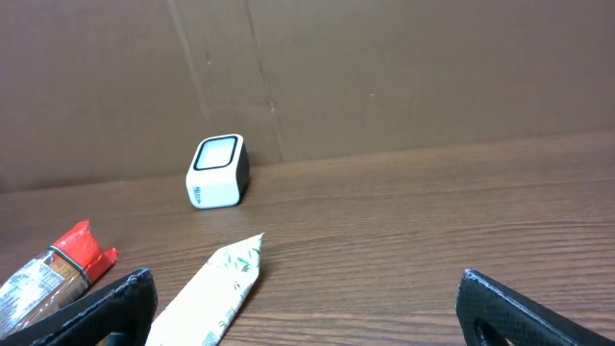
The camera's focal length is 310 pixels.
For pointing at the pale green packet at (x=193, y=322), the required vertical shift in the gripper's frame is down.
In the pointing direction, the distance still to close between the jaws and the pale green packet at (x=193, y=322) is 126 mm.
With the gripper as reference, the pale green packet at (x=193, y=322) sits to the left.
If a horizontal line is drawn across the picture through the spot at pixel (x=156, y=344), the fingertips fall above it.
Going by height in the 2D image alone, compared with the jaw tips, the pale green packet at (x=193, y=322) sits lower.
